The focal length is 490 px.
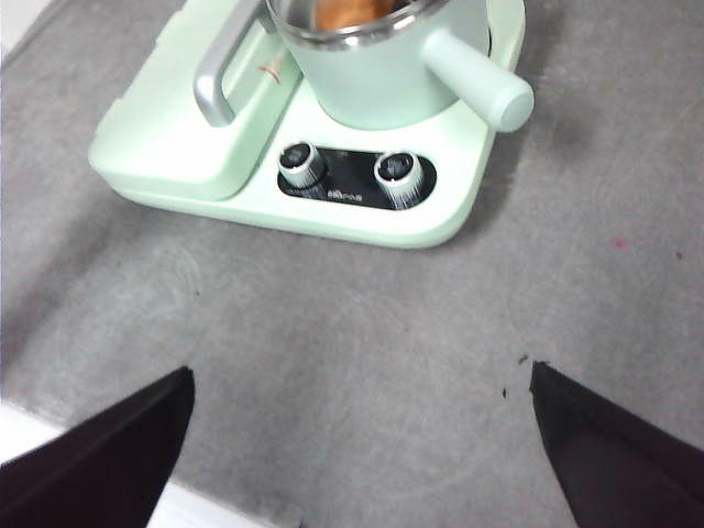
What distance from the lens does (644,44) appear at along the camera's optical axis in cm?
42.5

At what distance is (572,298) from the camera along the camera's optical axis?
1.127 feet

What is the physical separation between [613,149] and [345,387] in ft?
0.905

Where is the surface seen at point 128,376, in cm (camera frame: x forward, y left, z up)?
(43.2, 20.2, -9.9)

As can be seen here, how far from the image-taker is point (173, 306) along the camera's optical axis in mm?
452

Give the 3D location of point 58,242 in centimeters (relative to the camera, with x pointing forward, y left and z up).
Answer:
(54.6, 33.1, 2.2)

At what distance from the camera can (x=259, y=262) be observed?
0.446 m

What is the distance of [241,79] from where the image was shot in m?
0.415

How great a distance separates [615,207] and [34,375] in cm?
52.3

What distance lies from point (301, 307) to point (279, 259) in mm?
56

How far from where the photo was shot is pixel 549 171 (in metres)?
0.396

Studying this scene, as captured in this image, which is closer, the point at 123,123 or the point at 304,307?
the point at 304,307

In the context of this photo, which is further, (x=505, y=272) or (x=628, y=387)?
(x=505, y=272)

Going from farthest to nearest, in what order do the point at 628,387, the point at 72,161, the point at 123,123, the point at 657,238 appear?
1. the point at 72,161
2. the point at 123,123
3. the point at 657,238
4. the point at 628,387

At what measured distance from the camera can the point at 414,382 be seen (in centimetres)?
35.1

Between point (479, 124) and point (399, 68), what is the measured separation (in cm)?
7.3

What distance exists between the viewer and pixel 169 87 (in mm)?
459
